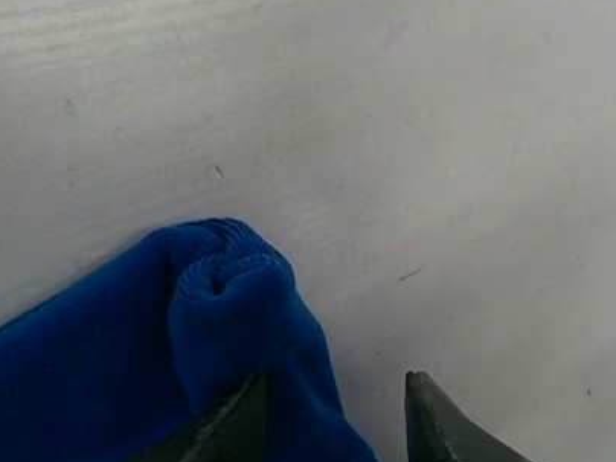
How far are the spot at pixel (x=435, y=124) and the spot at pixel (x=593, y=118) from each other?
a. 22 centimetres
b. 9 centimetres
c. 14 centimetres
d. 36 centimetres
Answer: b
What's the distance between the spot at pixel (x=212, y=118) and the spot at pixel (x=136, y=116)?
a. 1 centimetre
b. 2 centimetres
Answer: b
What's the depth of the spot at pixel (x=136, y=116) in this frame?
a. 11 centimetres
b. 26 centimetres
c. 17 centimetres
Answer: c
